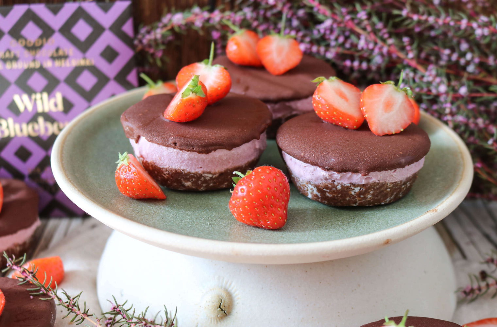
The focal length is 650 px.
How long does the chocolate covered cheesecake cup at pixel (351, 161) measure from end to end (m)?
0.067 metres
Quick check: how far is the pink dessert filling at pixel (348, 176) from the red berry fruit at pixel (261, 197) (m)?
0.047 metres
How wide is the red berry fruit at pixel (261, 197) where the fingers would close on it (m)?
0.027 metres
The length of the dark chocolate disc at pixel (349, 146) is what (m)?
0.073 metres
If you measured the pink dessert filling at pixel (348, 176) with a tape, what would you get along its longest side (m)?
0.063 metres
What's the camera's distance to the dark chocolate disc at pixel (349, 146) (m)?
0.308 metres
